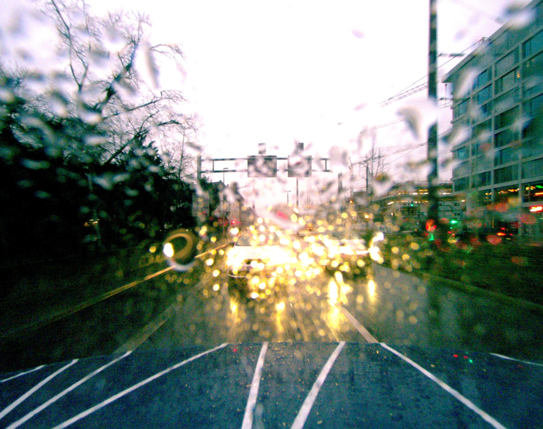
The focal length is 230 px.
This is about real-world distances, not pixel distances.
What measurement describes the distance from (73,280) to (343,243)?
26.7 feet

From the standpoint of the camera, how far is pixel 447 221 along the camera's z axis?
182 feet

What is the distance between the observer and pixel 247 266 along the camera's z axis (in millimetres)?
5941

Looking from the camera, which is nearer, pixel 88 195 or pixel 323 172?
pixel 88 195

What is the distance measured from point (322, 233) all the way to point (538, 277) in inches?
239

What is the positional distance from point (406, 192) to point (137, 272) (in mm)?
89425

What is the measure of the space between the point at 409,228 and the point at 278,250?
70204 mm

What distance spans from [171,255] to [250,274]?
6.60 m

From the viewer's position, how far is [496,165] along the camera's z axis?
1609 inches

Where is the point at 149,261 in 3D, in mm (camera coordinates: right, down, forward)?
(-4837, 1867, 8781)

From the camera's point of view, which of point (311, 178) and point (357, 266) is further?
point (311, 178)

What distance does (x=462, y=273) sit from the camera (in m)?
6.96

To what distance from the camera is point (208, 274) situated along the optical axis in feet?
26.2

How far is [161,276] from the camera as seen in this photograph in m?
7.67

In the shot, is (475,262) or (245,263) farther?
(475,262)

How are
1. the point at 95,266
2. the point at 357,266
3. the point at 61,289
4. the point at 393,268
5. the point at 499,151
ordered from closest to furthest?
the point at 61,289 < the point at 95,266 < the point at 393,268 < the point at 357,266 < the point at 499,151

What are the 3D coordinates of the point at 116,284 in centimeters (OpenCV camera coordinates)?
(-441, 200, 625)

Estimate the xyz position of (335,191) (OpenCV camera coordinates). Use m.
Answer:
(6.40, -2.26, 23.16)

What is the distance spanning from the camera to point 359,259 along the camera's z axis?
27.4 feet

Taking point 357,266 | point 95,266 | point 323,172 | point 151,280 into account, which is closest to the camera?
point 95,266

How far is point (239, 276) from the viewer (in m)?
5.90

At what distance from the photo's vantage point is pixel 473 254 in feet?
36.9

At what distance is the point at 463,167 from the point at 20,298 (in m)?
62.6
